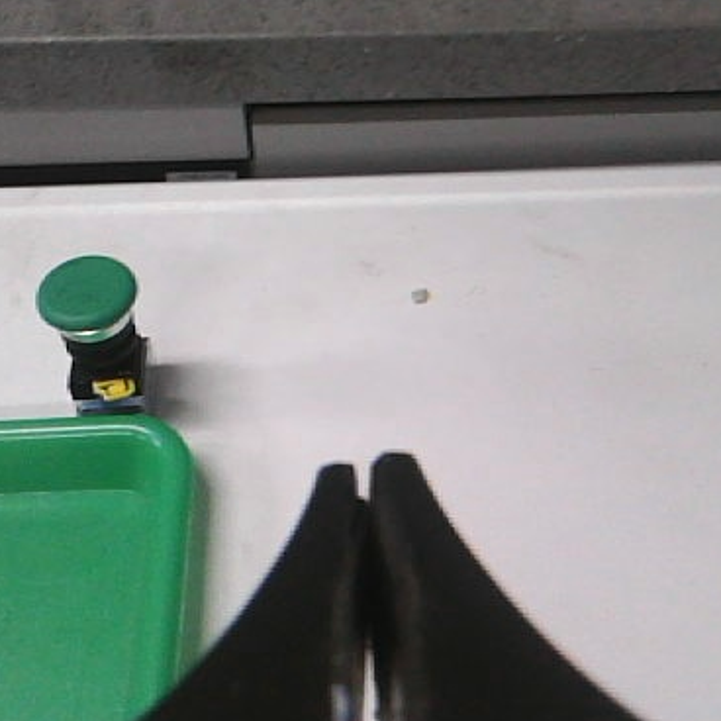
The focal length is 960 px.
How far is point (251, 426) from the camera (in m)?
0.425
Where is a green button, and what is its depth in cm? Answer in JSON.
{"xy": [87, 292], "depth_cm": 37.6}
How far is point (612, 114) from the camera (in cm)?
52.9
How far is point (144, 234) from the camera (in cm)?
51.1
